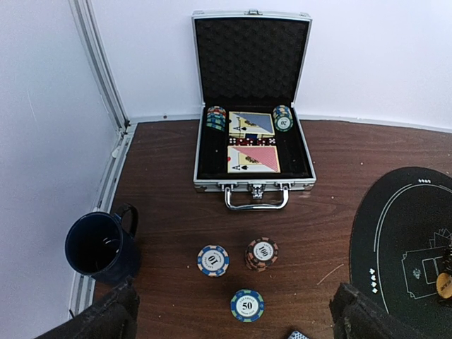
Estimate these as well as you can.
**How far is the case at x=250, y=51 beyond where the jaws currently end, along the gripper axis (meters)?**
0.391 m

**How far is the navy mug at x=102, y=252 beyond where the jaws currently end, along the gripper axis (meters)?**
0.183 m

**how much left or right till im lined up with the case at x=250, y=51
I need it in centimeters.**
2.9 cm to the right

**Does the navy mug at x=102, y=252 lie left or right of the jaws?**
left

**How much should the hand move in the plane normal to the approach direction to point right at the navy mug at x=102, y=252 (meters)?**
0.208 m to the left / 0.158 m down

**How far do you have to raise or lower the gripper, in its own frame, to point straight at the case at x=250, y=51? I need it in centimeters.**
13.3 cm up

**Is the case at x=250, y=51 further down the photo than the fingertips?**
no

